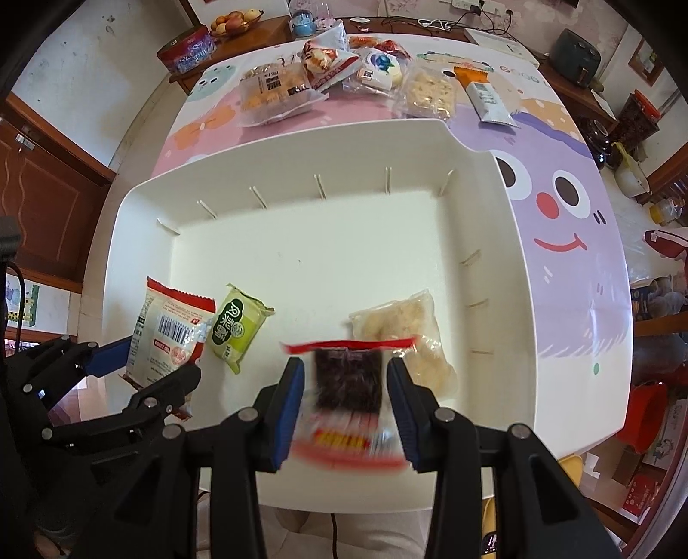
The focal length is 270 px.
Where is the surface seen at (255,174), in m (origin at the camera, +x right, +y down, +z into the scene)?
(-0.074, -0.101, 0.193)

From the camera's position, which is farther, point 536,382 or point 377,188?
point 377,188

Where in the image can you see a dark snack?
[348,382]

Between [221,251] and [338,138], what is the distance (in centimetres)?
15.7

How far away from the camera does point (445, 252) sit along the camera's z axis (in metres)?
0.216

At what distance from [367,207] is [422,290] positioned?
8.9 centimetres

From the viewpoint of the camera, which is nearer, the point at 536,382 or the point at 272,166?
the point at 536,382

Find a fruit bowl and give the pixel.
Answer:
[234,21]

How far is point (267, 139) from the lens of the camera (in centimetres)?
15.6

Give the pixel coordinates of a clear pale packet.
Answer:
(424, 320)

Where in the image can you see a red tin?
(186,49)

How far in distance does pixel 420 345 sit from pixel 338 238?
0.115 metres

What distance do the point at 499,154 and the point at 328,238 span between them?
0.720 feet

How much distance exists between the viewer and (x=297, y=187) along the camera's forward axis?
217 millimetres

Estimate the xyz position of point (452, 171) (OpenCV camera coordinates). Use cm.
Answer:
(9.0, -10.4, 18.9)

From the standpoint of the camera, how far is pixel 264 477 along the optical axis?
15.0 cm

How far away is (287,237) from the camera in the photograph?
0.235 meters

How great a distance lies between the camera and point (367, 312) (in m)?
0.206

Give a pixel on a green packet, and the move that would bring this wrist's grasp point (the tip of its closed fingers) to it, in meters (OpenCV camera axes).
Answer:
(236,326), offset (-0.093, -0.011, 0.081)

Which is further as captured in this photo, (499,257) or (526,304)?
(499,257)

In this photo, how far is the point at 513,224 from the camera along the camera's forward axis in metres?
0.127

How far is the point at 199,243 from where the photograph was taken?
0.246 metres

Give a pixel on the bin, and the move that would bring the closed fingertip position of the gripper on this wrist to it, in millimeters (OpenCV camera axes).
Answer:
[344,142], offset (-2, -148, 38)
